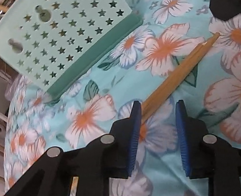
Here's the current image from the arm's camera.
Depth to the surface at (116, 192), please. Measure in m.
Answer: 0.12 metres
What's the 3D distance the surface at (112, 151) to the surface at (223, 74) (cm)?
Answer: 9 centimetres
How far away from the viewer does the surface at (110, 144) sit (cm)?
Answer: 8 centimetres
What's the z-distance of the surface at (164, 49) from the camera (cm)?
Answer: 16 centimetres
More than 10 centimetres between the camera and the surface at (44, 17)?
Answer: yes
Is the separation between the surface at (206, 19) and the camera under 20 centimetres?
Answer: yes
